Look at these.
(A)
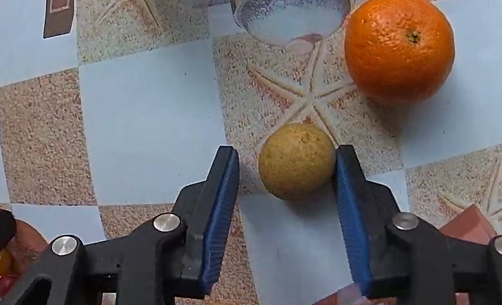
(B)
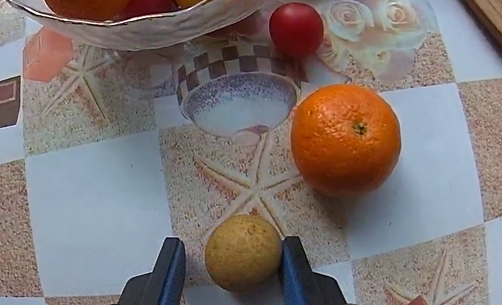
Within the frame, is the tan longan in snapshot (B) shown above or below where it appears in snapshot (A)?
below
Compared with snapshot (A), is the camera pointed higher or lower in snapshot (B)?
higher
